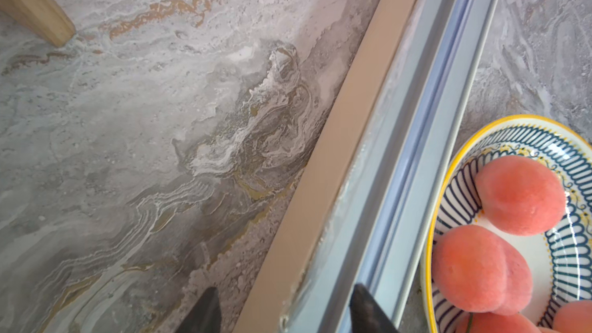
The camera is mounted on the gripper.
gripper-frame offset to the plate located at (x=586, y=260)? Right: 9.8 in; down: 3.6 in; forward: 3.8 in
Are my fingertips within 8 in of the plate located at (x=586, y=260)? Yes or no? No
